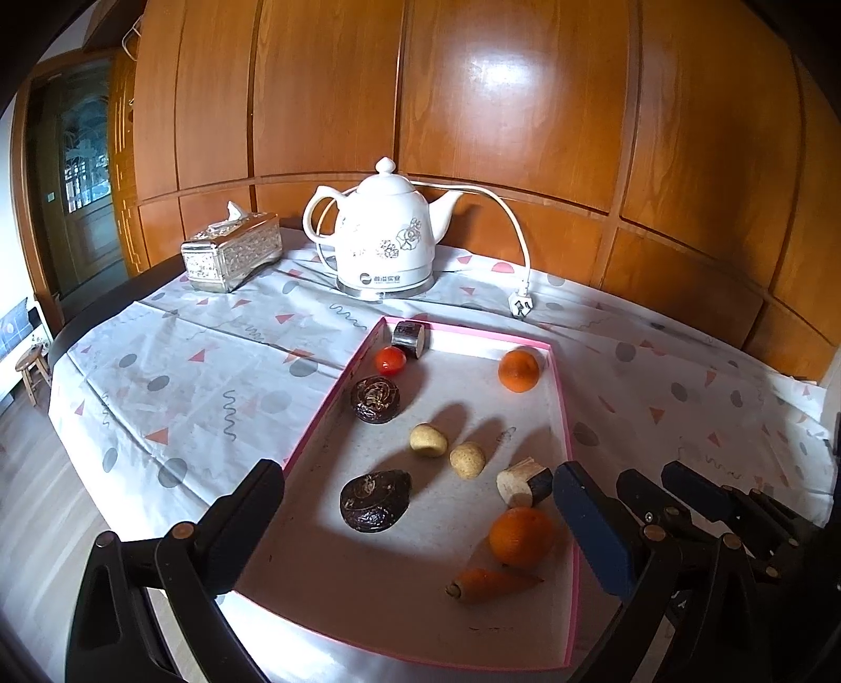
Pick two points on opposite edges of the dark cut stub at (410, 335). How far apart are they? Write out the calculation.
Physical span ≈ 3.7 cm
Edges: (407, 357), (413, 320)
Span in pixels = √((413 − 407)² + (357 − 320)²) = 37 px
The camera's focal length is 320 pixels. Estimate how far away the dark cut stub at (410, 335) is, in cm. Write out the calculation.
Distance = focal length × physical span / span in pixels = 320 × 3.7 / 37 = 32.0 cm
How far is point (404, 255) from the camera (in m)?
0.41
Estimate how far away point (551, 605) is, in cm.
14.4
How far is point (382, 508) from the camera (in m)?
0.17
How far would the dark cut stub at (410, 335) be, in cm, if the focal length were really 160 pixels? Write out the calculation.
Distance = focal length × physical span / span in pixels = 160 × 3.7 / 37 = 16.0 cm
